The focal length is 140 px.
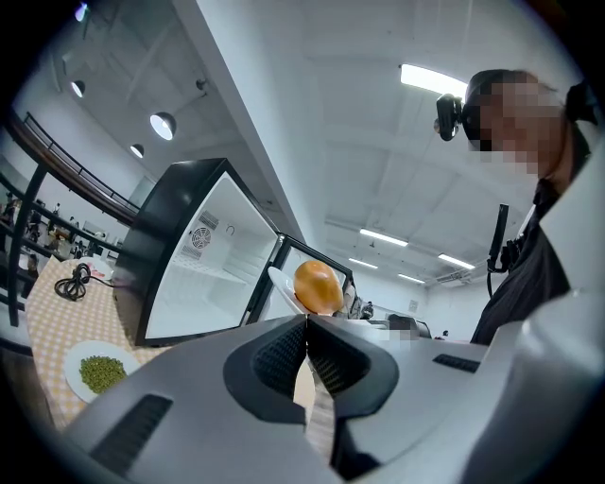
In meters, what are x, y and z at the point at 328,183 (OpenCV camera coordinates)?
(0.608, -1.535, 3.514)

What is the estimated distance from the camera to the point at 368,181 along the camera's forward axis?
3004 millimetres

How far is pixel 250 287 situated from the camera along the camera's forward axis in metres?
0.563

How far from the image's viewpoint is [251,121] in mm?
1045

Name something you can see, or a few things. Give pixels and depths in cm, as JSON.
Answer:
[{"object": "bun", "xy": [317, 285], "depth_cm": 19.4}]

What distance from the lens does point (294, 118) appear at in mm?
1556

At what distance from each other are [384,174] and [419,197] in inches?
39.66

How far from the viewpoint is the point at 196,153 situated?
9.230 feet

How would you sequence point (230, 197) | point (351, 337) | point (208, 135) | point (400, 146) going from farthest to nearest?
point (208, 135), point (400, 146), point (230, 197), point (351, 337)

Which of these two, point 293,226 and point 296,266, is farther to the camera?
point 293,226

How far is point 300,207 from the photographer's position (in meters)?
2.665

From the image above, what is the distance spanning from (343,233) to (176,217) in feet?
16.706

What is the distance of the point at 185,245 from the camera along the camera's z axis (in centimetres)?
42.5

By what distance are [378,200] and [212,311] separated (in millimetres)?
3891

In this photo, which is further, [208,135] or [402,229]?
[402,229]

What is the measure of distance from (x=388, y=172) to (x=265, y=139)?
2.545 metres

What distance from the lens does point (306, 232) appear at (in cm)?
343.7

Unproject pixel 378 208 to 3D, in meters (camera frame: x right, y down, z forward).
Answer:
(1.992, -0.938, 3.563)
